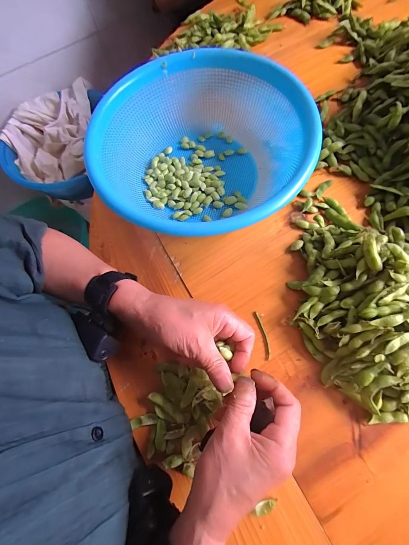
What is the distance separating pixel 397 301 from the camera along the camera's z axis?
0.269 metres

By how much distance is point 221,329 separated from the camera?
0.826ft

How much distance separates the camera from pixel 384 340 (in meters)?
0.253

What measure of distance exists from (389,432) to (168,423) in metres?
0.246

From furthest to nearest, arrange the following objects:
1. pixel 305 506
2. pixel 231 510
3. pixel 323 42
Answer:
pixel 323 42, pixel 305 506, pixel 231 510

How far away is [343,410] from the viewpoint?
27.6cm

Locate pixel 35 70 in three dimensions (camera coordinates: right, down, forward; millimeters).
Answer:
(-671, -800, 1016)

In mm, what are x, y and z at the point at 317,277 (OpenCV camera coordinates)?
(139, 7, 304)

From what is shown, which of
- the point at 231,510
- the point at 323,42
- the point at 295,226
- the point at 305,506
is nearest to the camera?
the point at 231,510

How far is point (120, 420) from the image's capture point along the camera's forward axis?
0.262 meters

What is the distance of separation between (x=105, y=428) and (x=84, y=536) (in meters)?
0.076

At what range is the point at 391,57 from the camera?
0.404 metres

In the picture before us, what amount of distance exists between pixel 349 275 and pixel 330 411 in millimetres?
157

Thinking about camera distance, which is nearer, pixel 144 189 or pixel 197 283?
pixel 197 283

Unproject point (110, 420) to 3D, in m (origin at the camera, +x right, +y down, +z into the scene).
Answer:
(-0.096, 0.153, 0.252)

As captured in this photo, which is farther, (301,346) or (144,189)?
(144,189)

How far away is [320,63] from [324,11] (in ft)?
0.495

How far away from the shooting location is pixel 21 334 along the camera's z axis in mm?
223

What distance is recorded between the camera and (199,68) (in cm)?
37.2

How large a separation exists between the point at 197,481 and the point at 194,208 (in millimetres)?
314

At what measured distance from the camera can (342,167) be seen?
375 mm

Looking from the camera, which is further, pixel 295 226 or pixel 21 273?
pixel 295 226

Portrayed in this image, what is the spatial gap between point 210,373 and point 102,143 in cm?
30.6
